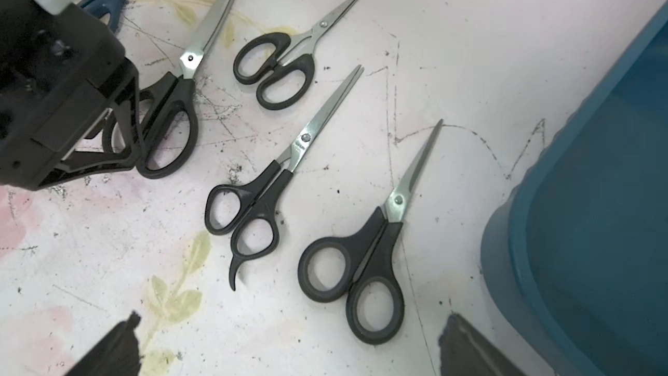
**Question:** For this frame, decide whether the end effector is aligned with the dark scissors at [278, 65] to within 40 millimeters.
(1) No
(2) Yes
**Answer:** (2) Yes

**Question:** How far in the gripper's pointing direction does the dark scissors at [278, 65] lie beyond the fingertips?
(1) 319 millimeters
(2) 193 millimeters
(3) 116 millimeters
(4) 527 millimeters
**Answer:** (2) 193 millimeters

